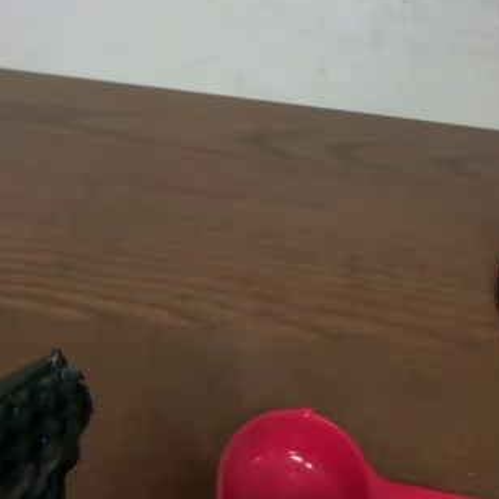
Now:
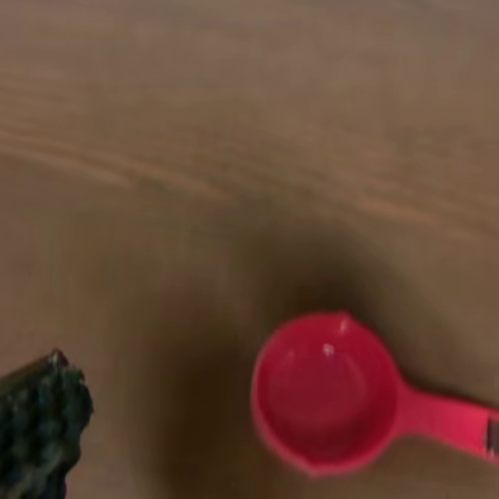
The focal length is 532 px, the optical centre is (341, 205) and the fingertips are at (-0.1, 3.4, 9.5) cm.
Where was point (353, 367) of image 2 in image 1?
[320, 463]
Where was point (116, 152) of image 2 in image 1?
[77, 291]
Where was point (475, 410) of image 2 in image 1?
[449, 494]
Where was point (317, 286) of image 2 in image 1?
[278, 397]
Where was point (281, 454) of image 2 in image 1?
out of view
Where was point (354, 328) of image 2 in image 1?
[317, 421]
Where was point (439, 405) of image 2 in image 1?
[411, 490]
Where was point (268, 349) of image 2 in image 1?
[232, 445]
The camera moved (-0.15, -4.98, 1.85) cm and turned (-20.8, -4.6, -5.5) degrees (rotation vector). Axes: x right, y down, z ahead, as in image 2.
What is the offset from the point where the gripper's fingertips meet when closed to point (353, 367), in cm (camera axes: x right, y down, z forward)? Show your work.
In image 1: (320, 463)
Lens distortion: small
With the camera's turn undone = (320, 463) rotated by (20.8, 4.6, 5.5) degrees = (350, 251)
Parallax in y = 251 − 367 = -116 px
Pixels from centre = 251 − 205 = 46 px
Depth = (focal length × move down − pixels from centre × move ahead) ÷ parallax = (532 × (-4.98) − 46 × 1.85) ÷ (-116) = (-2649.36 − 85.1) ÷ (-116) = -2734.46 ÷ (-116) = 23.6 cm
Right of the camera = (x − centre x) × depth ÷ focal length = (353 − 341) × 23.6 ÷ 532 = 0.5 cm
Down from the camera = (y − centre y) × depth ÷ focal length = (367 − 205) × 23.6 ÷ 532 = 7.2 cm
From the fingertips = (right, down, depth) − fingertips = (0.5, 7.2, 23.6) − (-0.1, 3.4, 9.5) = (0.6, 3.8, 14.1) cm
Would the fingertips close on that exact spot? no
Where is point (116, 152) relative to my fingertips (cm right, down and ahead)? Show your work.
In image 1: (77, 291)
Lens distortion: small
With the camera's turn undone = (77, 291) rotated by (20.8, 4.6, 5.5) degrees = (127, 73)
Parallax in y = 73 − 152 = -79 px
Pixels from centre = 73 − 205 = -132 px
Depth = (focal length × move down − pixels from centre × move ahead) ÷ parallax = (532 × (-4.98) − (-132) × 1.85) ÷ (-79) = (-2649.36 − (-244.2)) ÷ (-79) = -2405.16 ÷ (-79) = 30.4 cm
Right of the camera = (x − centre x) × depth ÷ focal length = (116 − 341) × 30.4 ÷ 532 = -12.9 cm
Down from the camera = (y − centre y) × depth ÷ focal length = (152 − 205) × 30.4 ÷ 532 = -3.0 cm
From the fingertips = (right, down, depth) − fingertips = (-12.9, -3.0, 30.4) − (-0.1, 3.4, 9.5) = (-12.8, -6.4, 20.9) cm
Would the fingertips close on that exact spot? no
